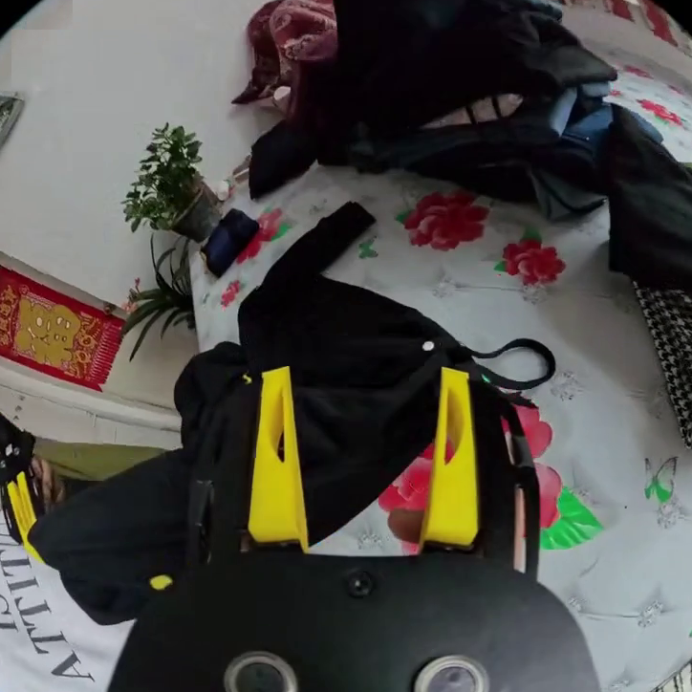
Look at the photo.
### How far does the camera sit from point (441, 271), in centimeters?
around 48 cm

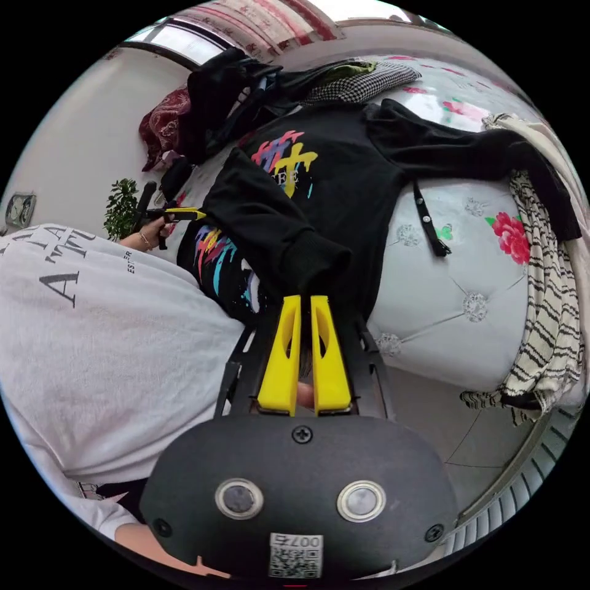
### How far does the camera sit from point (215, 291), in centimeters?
around 48 cm

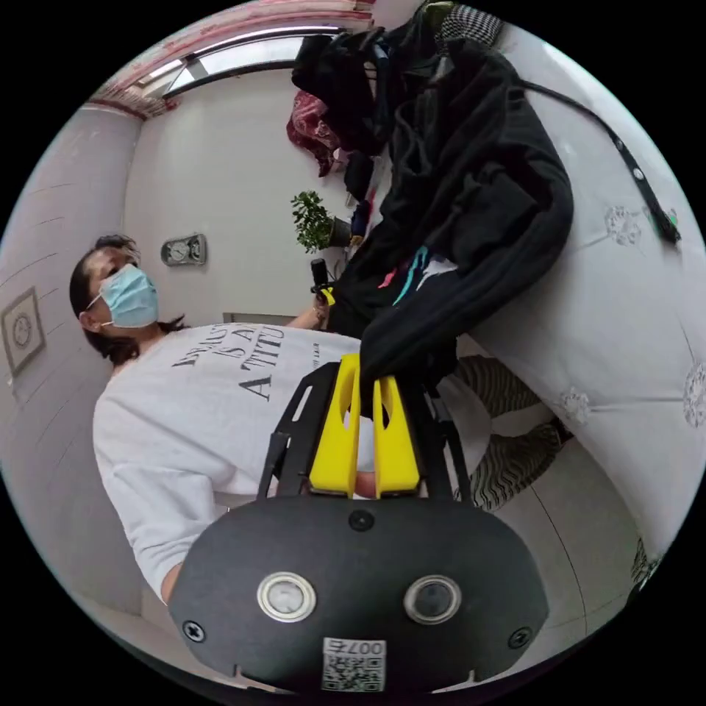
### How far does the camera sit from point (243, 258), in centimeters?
around 201 cm

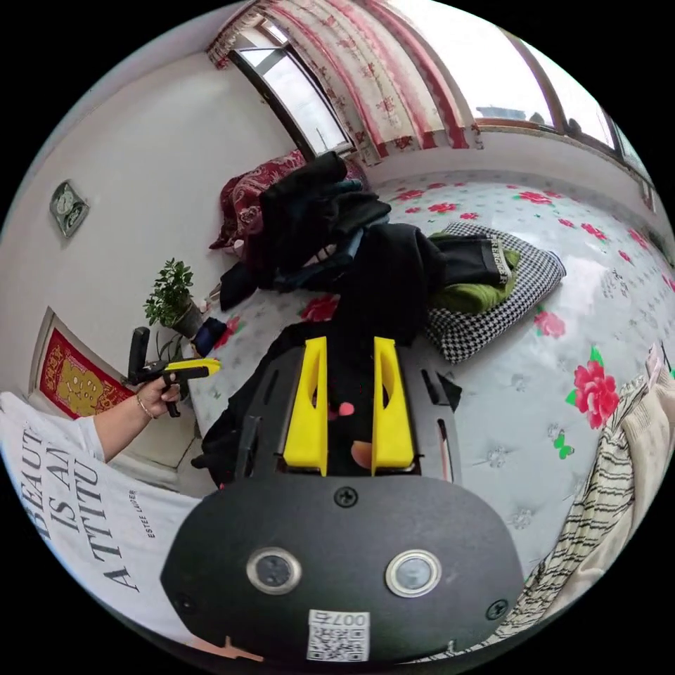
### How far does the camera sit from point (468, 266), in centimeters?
around 39 cm

